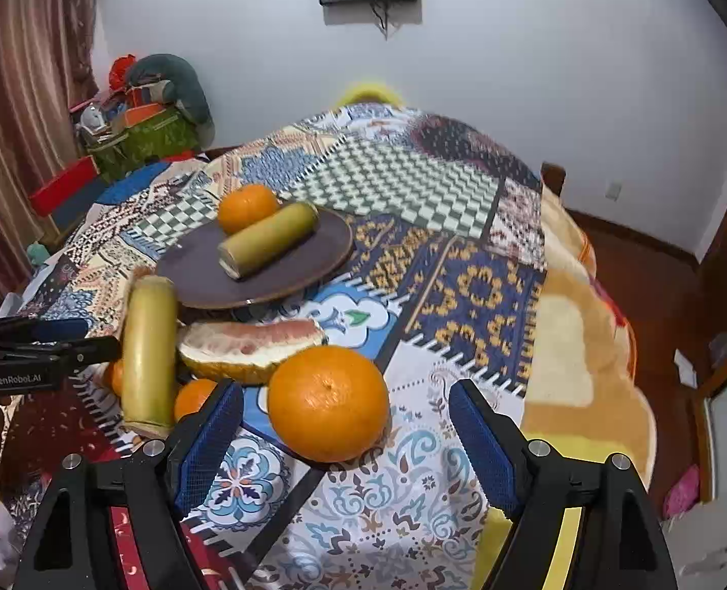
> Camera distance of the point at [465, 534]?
0.12 meters
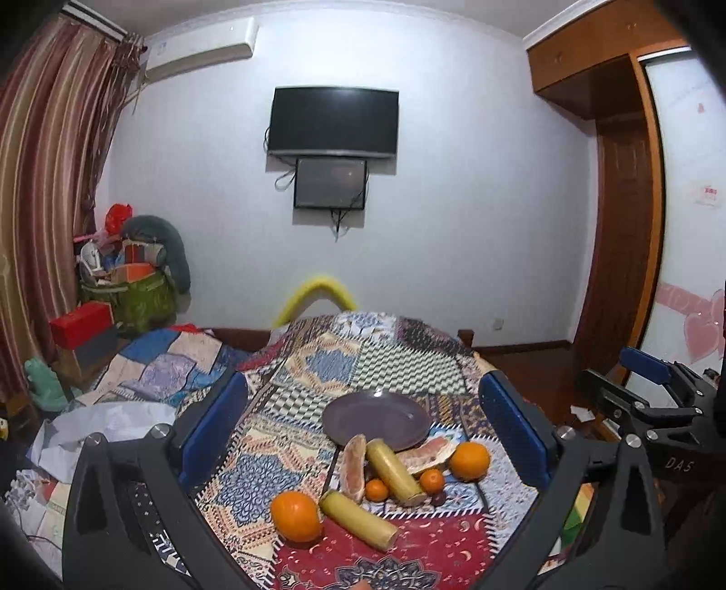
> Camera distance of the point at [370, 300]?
1.73 meters
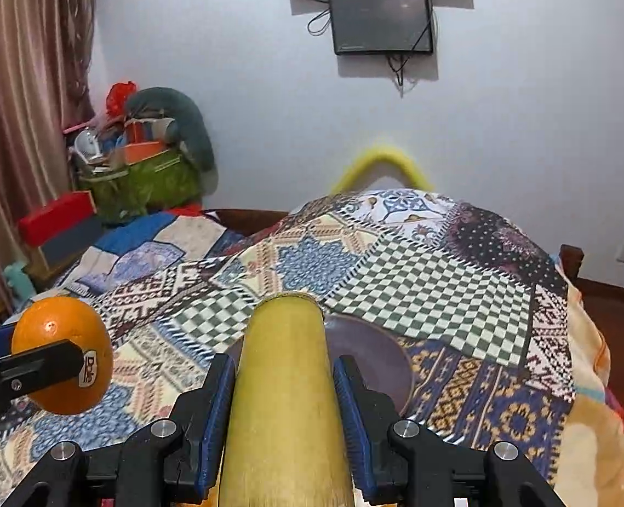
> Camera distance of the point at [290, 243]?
0.56 meters
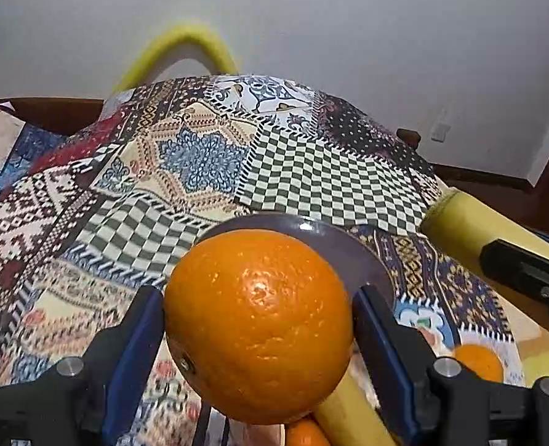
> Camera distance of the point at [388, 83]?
1.55 meters
